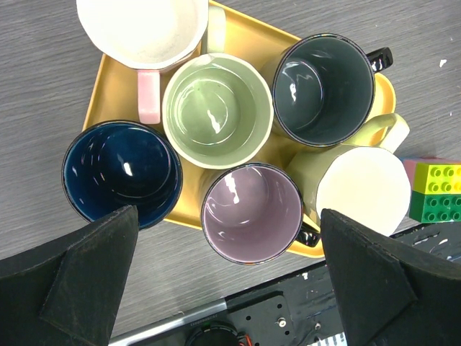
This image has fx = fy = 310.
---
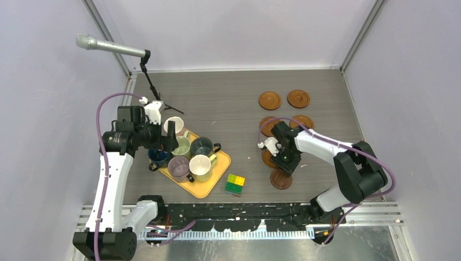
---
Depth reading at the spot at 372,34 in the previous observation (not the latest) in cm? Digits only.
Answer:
34.1
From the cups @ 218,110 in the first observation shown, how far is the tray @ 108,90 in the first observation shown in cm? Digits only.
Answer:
11.0
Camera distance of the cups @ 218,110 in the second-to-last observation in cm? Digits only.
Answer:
32.5
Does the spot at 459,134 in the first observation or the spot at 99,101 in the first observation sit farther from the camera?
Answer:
spot at 459,134 in the first observation
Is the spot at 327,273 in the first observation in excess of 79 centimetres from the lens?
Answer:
no
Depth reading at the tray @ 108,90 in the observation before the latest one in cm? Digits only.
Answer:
30.6
